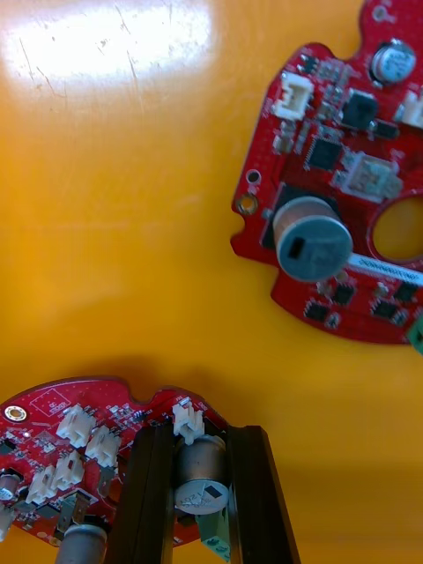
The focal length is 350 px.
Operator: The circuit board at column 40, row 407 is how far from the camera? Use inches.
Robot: The circuit board at column 40, row 407 sits about 3.9 inches away.
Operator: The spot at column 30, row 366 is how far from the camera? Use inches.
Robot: The spot at column 30, row 366 sits about 4.6 inches away.
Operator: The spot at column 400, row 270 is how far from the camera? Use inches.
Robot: The spot at column 400, row 270 sits about 3.6 inches away.
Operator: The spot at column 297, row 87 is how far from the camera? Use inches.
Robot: The spot at column 297, row 87 sits about 2.9 inches away.
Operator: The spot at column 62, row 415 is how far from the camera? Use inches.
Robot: The spot at column 62, row 415 sits about 4.0 inches away.
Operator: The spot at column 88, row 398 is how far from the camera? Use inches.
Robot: The spot at column 88, row 398 sits about 3.9 inches away.
